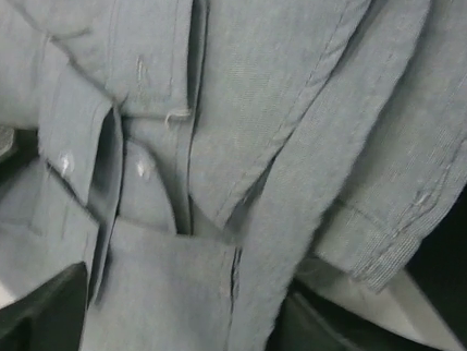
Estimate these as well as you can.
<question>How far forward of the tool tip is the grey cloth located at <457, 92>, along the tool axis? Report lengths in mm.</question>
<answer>Something like 5 mm.</answer>
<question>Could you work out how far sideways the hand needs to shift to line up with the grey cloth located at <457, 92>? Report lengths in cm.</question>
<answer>Around 6.8 cm to the right.</answer>
